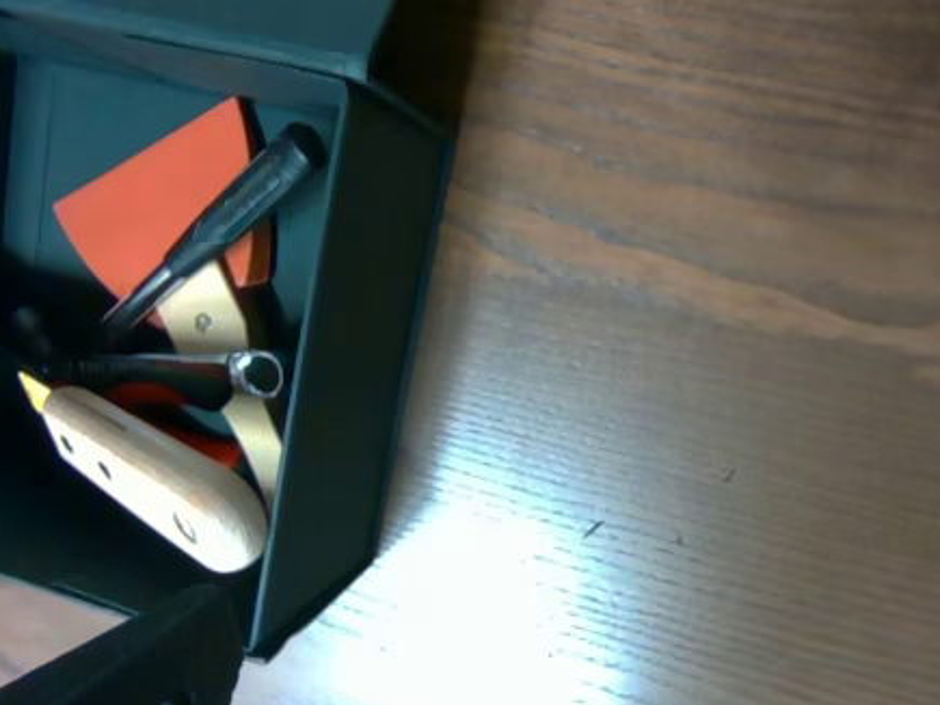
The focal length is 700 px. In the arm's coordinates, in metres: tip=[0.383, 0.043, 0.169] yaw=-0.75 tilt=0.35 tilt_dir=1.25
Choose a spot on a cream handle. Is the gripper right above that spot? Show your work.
Cream handle: at (178, 489)
Spot straight below the gripper: (637, 426)
Offset right in the image ~ -0.138 m
Offset up in the image ~ -0.011 m
Image right, in the arm's axes = (cos(yaw), sin(yaw)) = (cos(-0.75), sin(-0.75)) = (0.732, -0.682)
Image up, in the arm's axes = (-sin(yaw), cos(yaw)) = (0.682, 0.732)
Move = offset right * image right + offset up * image up = -0.138 * (0.732, -0.682) + (-0.011) * (0.682, 0.732) = (-0.109, 0.086) m
Goal = tip + move = (0.383, 0.043) + (-0.109, 0.086) = (0.274, 0.129) m
Distance to move = sqrt((-0.109)**2 + 0.086**2) = 0.139 m
Lined up (within 0.02 m)? 0.139 >= 0.02, so no
